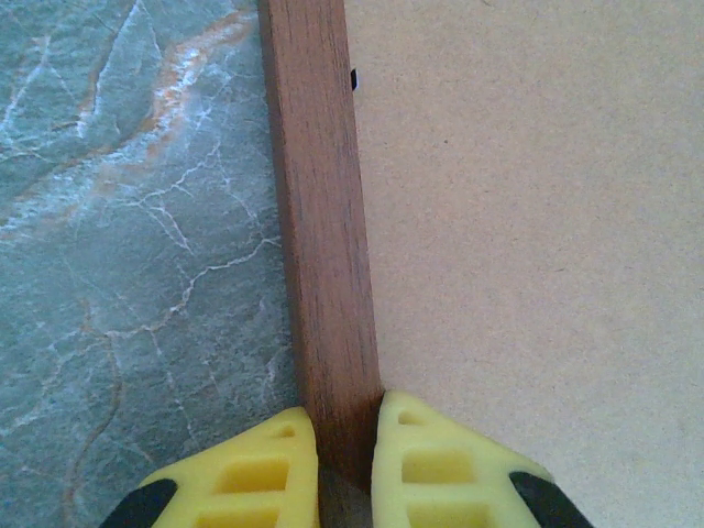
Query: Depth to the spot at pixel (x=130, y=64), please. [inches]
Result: 3.4 in.
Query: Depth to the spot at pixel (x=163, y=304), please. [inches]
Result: 3.5 in.
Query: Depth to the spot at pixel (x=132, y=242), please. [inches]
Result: 3.5 in.
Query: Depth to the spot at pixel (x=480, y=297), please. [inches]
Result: 4.2 in.
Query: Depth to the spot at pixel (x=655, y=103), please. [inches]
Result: 4.8 in.
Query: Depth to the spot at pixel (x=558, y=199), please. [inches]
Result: 4.5 in.
